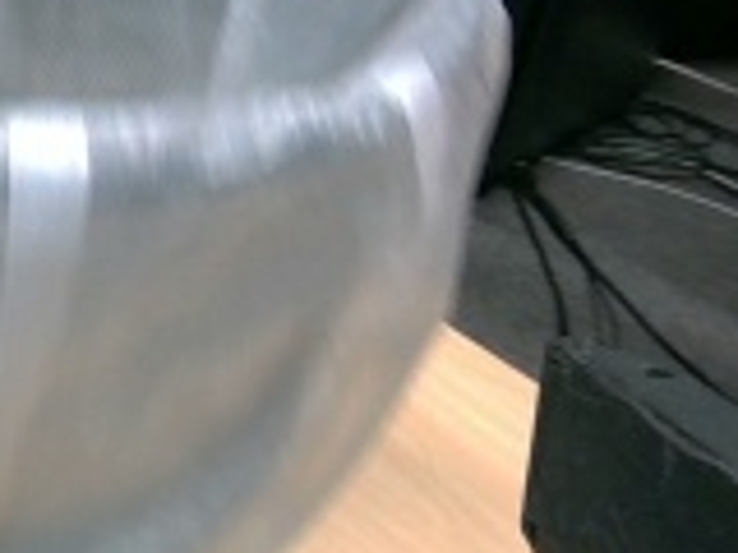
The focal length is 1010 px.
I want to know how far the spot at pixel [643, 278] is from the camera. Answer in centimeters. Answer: 192.7
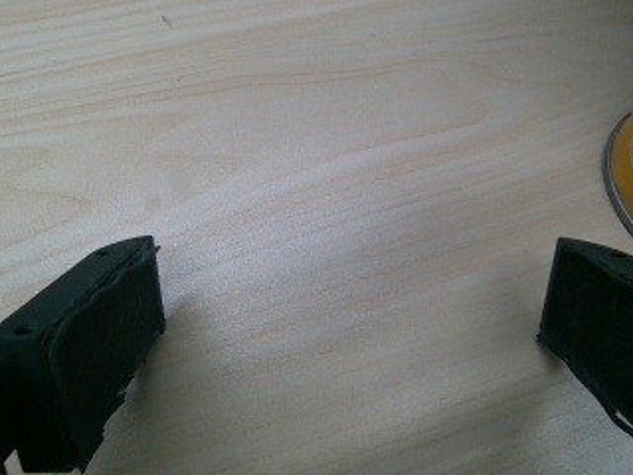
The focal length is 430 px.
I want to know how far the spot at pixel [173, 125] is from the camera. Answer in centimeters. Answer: 12.8
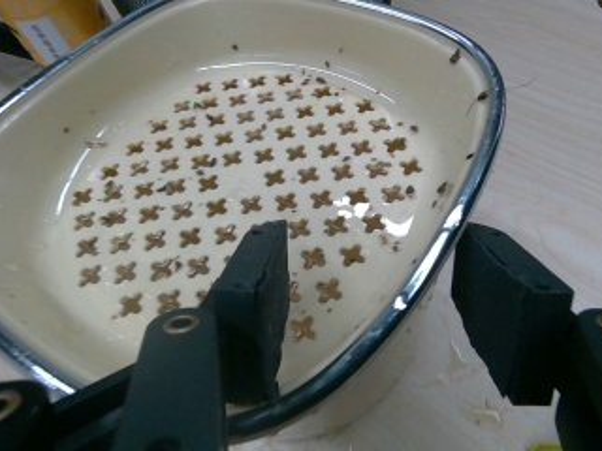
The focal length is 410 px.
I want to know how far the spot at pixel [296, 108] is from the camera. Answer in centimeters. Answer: 15.1
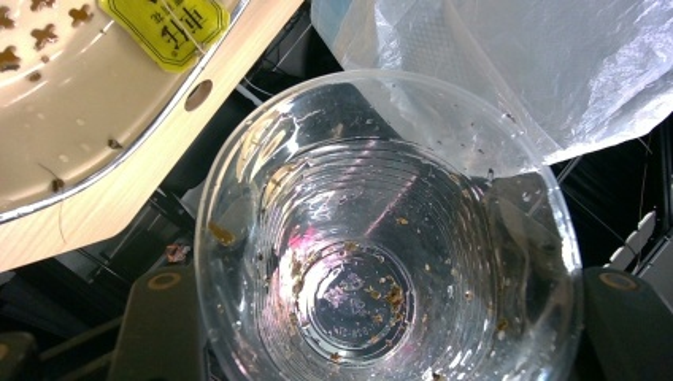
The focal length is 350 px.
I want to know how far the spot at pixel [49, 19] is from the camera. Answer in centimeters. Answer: 19.0
